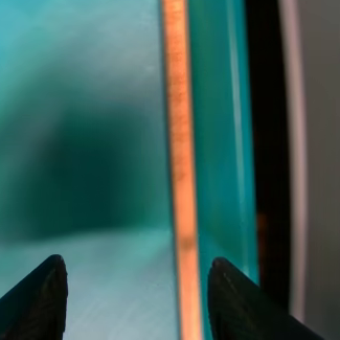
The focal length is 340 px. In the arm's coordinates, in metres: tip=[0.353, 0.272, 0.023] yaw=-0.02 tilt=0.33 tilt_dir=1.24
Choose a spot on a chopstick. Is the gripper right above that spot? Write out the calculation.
Chopstick: at (177, 120)
Where the gripper would land: (128, 240)
Offset right in the image ≈ 0.016 m
Offset up in the image ≈ 0.043 m
Image right, in the arm's axes = (cos(yaw), sin(yaw)) = (cos(-0.02), sin(-0.02)) = (1.000, -0.020)
Image up, in the arm's axes = (-sin(yaw), cos(yaw)) = (0.020, 1.000)
Move = offset right · image right + offset up · image up = 0.016 · (1.000, -0.020) + 0.043 · (0.020, 1.000) = (0.017, 0.043) m
New position = tip + move = (0.353, 0.272) + (0.017, 0.043) = (0.370, 0.315) m
Distance to move = √(0.017² + 0.043²) = 0.046 m
Lined up (within 0.02 m)? 0.046 ≥ 0.02, so no
